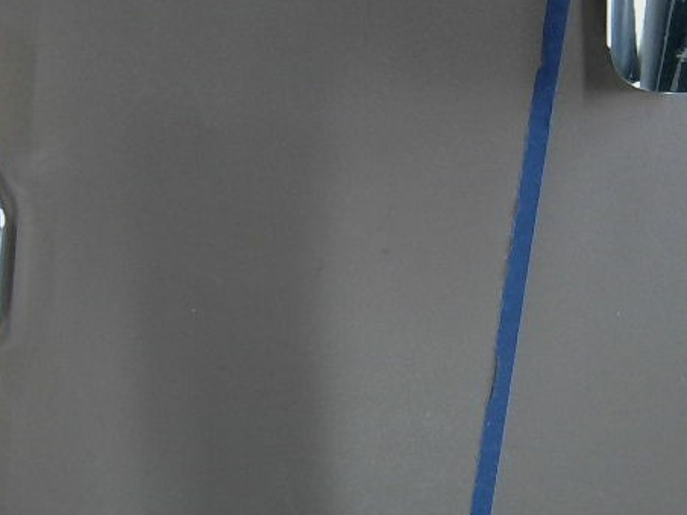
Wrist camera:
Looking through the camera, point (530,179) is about 12.9 in away.
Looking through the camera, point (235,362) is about 13.7 in away.
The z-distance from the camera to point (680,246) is 12.9 in.
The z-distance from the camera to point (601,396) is 13.4 in.
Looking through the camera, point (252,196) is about 13.2 in away.
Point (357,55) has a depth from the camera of 12.8 in.
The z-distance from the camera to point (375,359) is 13.5 in.
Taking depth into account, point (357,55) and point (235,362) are 6.3 in apart.
